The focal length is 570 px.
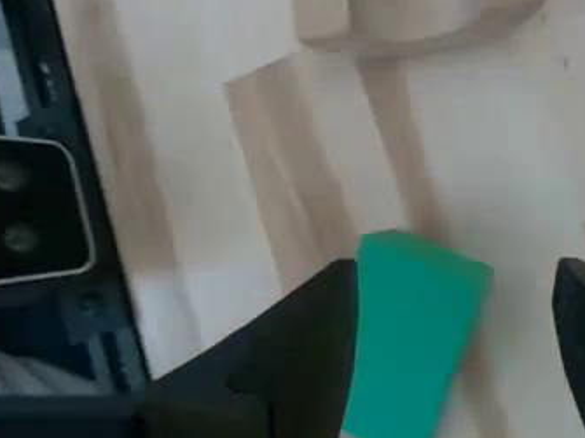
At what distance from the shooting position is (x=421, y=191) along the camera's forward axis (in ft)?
0.483

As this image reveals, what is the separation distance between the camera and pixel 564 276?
0.090 m

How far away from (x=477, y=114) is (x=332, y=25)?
4.4 cm

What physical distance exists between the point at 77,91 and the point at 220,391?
163 mm

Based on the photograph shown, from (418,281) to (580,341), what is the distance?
0.046 meters

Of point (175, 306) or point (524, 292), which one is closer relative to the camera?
point (524, 292)

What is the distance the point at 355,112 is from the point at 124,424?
0.421 ft

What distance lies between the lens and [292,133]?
0.539ft

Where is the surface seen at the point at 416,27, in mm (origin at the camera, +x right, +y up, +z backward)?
(29, 45, -127)

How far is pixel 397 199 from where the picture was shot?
15.0 centimetres

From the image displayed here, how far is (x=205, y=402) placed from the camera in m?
0.060

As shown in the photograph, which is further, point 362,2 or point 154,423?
point 362,2

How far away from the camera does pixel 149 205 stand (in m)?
0.189

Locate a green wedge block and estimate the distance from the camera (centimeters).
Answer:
[411, 346], 13.2 centimeters

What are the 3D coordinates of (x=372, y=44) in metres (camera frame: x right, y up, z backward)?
(0.019, 0.042, -0.132)

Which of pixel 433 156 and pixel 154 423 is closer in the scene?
pixel 154 423

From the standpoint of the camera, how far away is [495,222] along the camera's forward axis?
5.44 inches

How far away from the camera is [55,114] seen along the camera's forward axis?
19.6cm
